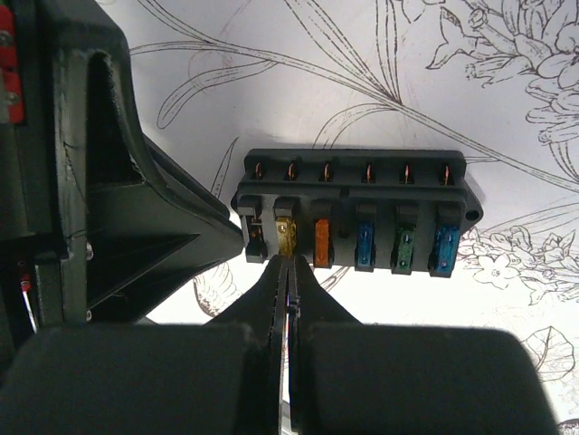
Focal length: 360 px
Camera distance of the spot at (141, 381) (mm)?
31
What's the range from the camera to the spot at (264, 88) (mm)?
151
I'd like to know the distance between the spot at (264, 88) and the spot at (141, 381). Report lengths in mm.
139
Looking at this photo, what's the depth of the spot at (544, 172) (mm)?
144
